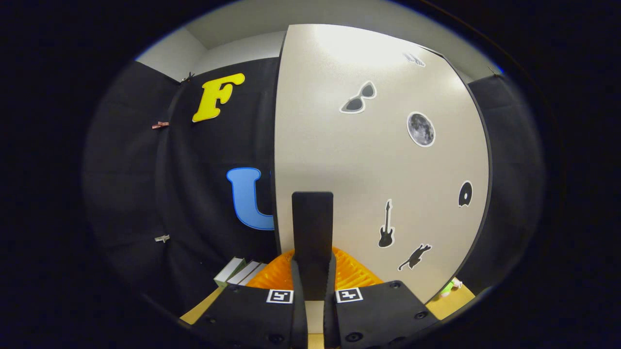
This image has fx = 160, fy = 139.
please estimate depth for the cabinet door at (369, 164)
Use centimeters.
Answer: 15.1
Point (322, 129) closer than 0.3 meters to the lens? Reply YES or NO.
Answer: YES
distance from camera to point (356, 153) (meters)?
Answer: 0.151
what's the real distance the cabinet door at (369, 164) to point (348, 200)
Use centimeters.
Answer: 4.6
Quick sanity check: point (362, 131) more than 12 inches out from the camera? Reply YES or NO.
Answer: NO
